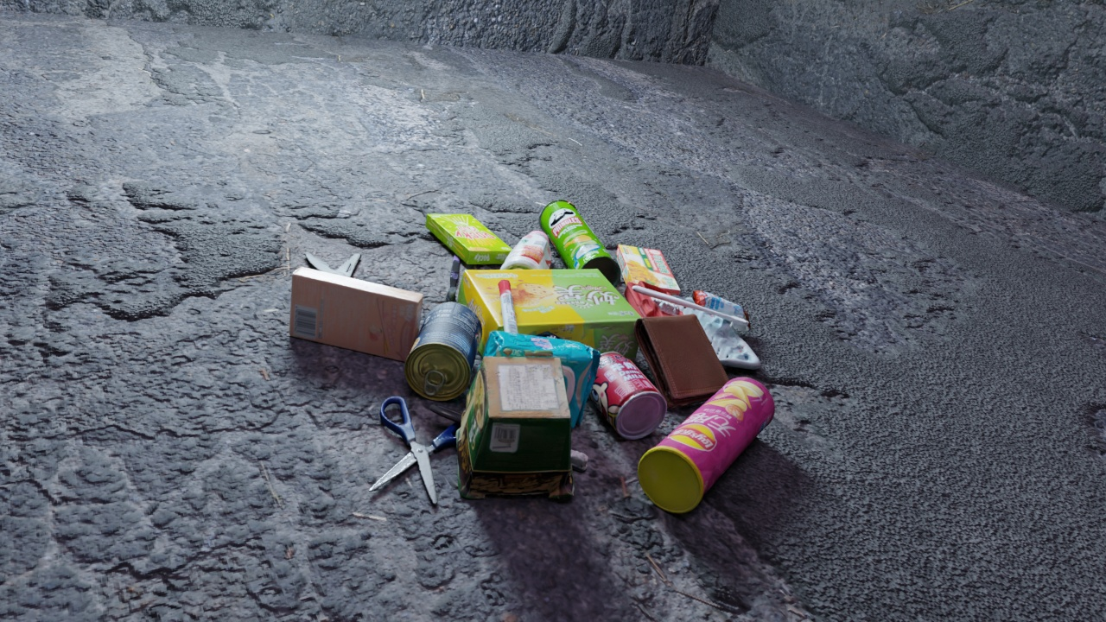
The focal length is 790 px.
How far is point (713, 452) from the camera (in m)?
0.83
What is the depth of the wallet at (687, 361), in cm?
101.1
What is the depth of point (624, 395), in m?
0.89
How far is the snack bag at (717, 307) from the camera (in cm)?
118.0
